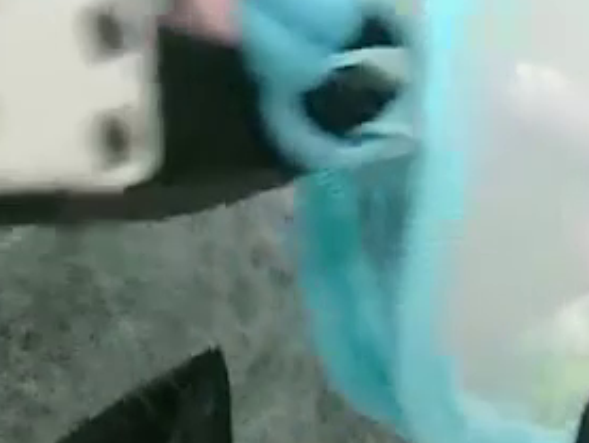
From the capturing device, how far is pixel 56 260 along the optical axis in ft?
0.755

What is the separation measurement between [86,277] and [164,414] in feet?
0.394

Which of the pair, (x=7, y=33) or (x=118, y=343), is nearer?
(x=7, y=33)

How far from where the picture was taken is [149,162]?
98 mm

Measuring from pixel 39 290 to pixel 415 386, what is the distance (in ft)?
0.359

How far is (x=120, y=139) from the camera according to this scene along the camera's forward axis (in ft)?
0.294

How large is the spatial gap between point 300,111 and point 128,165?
3.7 cm

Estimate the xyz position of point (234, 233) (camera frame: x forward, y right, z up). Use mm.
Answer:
(245, -15, -3)

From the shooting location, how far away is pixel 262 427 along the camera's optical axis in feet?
0.760

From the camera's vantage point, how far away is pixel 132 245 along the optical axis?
0.237 metres

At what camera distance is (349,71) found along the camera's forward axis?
0.419ft

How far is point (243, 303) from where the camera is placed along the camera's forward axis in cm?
24.0

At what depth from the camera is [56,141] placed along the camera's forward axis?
0.082 meters

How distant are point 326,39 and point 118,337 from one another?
13.0cm

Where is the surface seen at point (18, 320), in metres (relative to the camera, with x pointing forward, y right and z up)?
(0.223, -0.064, -0.023)

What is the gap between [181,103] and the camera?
0.350 feet

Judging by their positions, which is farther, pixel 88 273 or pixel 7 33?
pixel 88 273

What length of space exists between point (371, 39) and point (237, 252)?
12.3 centimetres

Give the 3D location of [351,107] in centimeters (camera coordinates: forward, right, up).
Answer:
(13.1, 0.8, 1.6)

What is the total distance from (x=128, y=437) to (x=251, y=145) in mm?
38
